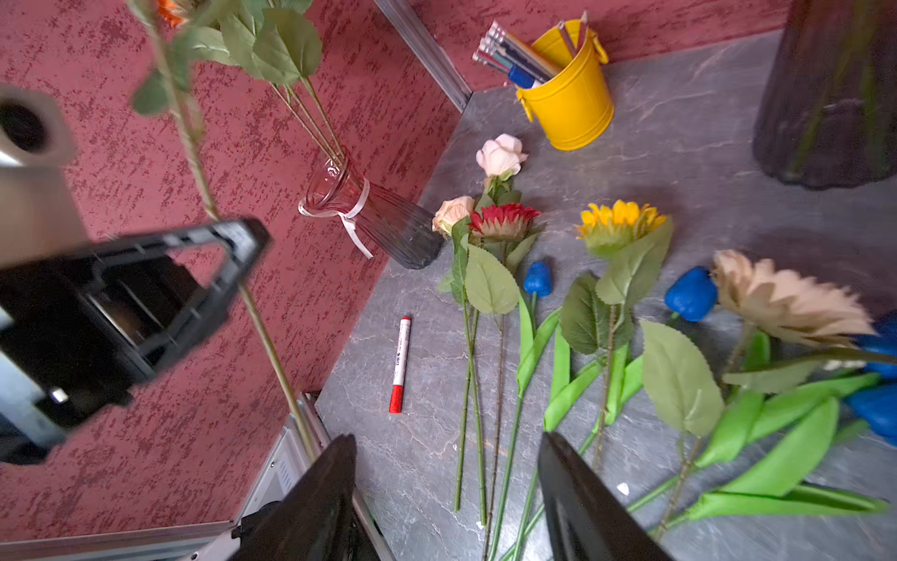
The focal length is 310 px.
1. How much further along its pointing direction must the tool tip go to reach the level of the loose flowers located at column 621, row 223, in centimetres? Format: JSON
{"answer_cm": 23.6}
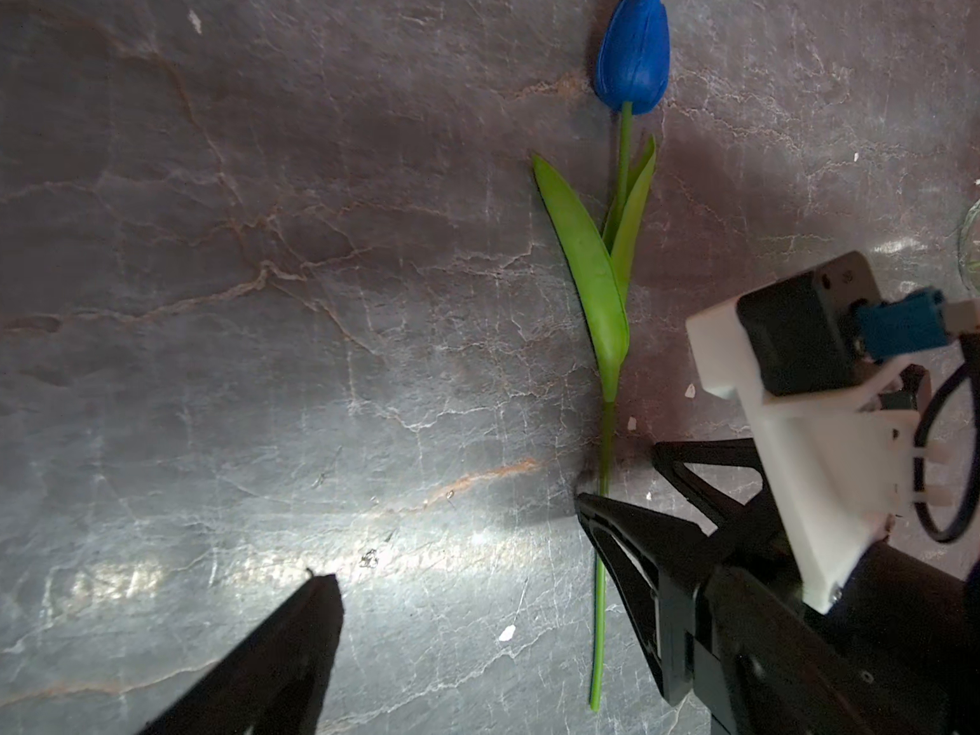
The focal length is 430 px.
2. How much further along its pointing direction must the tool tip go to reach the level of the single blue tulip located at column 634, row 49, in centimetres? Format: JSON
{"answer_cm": 16.5}
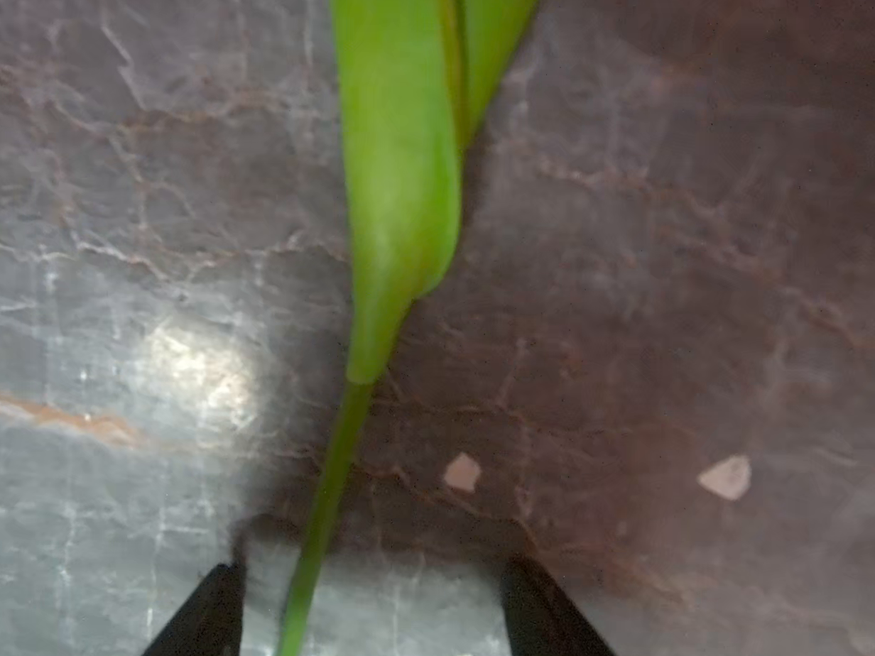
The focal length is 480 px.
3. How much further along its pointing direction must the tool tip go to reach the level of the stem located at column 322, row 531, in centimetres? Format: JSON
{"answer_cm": 0.5}
